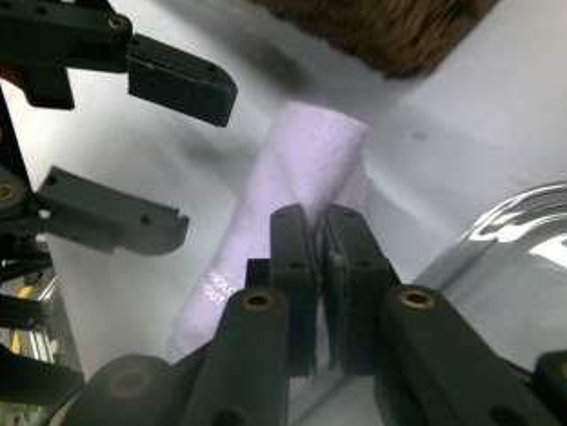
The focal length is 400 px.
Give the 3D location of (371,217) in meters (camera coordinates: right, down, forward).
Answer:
(0.030, 0.002, 0.136)

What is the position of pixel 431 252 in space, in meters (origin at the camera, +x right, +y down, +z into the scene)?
(0.045, 0.012, 0.122)

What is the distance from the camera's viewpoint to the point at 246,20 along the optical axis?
0.212 metres

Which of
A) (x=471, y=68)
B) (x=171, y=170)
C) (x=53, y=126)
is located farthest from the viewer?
(x=53, y=126)

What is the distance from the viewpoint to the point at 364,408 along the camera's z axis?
0.115m

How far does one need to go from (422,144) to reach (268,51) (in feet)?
0.321

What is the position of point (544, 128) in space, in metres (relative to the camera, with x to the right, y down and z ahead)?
(0.077, -0.025, 0.117)

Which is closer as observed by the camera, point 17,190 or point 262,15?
point 17,190

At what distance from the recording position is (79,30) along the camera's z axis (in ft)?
0.431

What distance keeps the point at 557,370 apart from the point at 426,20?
0.362 ft

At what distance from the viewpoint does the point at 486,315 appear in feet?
0.354

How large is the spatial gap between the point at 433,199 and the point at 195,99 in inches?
3.55

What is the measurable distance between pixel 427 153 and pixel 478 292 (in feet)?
0.157

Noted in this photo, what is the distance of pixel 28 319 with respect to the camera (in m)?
1.243

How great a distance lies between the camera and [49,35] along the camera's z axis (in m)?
0.131

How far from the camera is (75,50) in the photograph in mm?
139

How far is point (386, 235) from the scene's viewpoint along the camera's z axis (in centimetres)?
13.1

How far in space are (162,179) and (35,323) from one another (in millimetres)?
1352

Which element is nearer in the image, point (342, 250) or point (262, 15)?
point (342, 250)

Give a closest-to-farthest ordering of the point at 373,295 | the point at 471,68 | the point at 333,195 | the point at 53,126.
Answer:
the point at 373,295, the point at 333,195, the point at 471,68, the point at 53,126

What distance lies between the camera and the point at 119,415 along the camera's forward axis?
0.161 ft

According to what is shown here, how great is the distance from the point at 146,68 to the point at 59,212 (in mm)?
61
